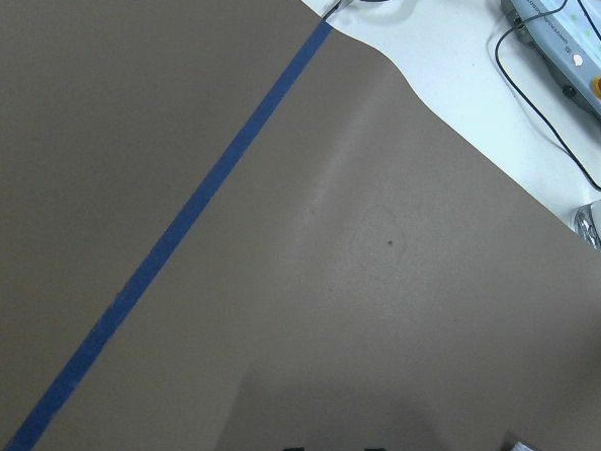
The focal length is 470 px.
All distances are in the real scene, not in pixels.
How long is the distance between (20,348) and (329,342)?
164mm

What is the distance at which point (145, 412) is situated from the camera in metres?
0.239

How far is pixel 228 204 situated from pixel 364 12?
330 millimetres

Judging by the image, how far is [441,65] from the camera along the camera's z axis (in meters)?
0.532

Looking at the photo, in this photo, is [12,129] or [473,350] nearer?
[12,129]

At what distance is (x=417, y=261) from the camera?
1.073 feet

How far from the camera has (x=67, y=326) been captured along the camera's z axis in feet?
0.767

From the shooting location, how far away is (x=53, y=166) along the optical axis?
24.8cm

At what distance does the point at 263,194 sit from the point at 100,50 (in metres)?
0.125

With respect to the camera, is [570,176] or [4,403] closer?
[4,403]

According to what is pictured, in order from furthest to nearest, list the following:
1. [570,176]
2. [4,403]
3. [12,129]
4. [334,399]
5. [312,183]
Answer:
[570,176]
[312,183]
[334,399]
[12,129]
[4,403]

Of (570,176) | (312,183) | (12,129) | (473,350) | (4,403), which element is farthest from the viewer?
(570,176)

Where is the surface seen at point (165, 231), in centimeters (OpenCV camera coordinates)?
(-7.5, 0.3, 26.3)

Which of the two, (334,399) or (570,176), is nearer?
(334,399)

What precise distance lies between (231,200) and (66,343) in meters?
0.115

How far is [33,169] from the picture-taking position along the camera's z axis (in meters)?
0.244

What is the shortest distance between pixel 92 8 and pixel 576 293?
40.7 cm

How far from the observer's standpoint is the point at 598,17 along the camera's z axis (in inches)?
24.89

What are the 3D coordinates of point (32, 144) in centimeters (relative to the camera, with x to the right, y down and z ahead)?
(-14.0, -4.2, 24.7)

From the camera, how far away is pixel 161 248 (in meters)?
0.260

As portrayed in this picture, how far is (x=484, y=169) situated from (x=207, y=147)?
0.220m

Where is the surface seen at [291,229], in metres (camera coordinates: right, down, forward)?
(-0.005, 0.003, 0.295)

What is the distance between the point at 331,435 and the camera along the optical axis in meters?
0.275
